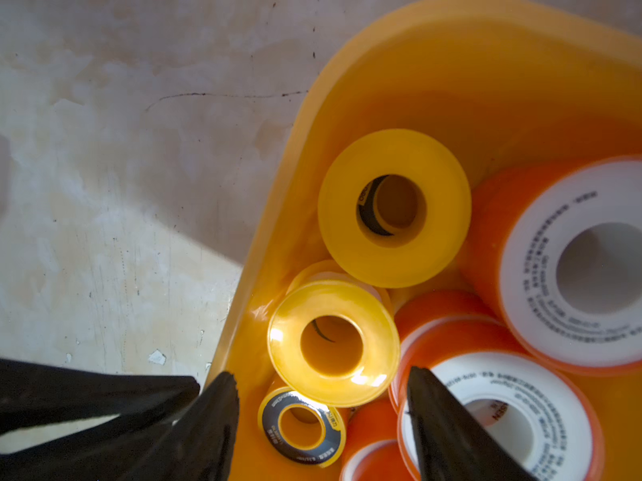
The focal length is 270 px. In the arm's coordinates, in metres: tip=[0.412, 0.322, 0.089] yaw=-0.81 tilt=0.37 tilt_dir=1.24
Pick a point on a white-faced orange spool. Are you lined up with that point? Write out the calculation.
White-faced orange spool: at (587, 256)
Spot straight below the gripper: (338, 338)
Error right in the image ≈ 0.097 m
Error up in the image ≈ 0.041 m
Image right, in the arm's axes = (cos(yaw), sin(yaw)) = (cos(-0.81), sin(-0.81)) = (0.689, -0.724)
Image up, in the arm's axes = (-sin(yaw), cos(yaw)) = (0.724, 0.689)
Move = error right × image right + error up × image up = 0.097 × (0.689, -0.724) + 0.041 × (0.724, 0.689) = (0.097, -0.042) m
Goal = tip + move = (0.412, 0.322) + (0.097, -0.042) = (0.509, 0.280) m
Length of the move = √(0.097² + (-0.042)²) = 0.106 m
Lined up (within 0.02 m)? 0.106 ≥ 0.02, so no
